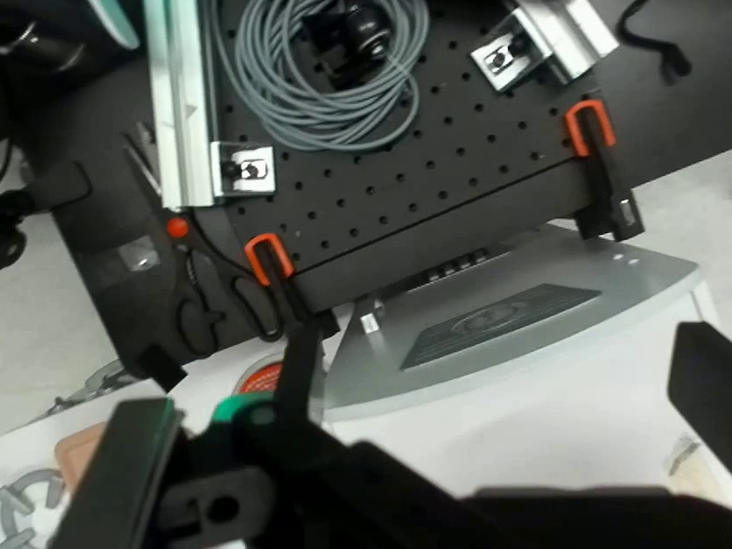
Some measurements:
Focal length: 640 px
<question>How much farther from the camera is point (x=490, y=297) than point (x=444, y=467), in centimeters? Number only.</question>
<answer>9.7</answer>
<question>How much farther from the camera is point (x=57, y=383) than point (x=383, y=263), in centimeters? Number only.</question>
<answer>83.3</answer>
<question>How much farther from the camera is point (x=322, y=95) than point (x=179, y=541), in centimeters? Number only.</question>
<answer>37.0</answer>
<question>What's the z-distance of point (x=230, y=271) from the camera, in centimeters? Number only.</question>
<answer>53.3</answer>
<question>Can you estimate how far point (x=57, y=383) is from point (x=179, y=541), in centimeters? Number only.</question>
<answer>139.6</answer>
